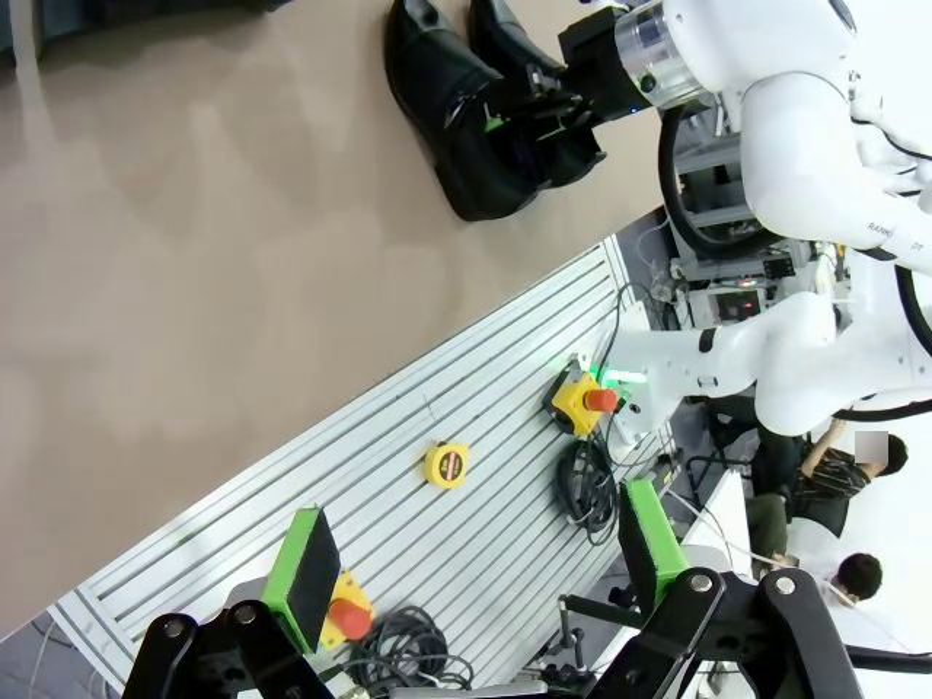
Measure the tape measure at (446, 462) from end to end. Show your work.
True size ≈ 5.6 cm
Edges: (444, 486), (448, 444)
Size in the image = sqrt((448 - 444)^2 + (486 - 444)^2) = 42 px
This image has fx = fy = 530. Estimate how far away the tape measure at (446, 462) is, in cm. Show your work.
Depth = focal length * true size / size in the image = 530 * 5.6 / 42 = 70.7 cm
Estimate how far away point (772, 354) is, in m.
0.708
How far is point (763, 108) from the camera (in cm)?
30.8
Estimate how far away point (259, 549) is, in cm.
53.7
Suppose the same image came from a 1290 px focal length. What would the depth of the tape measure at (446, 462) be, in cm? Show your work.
Depth = focal length * true size / size in the image = 1290 * 5.6 / 42 = 172.0 cm
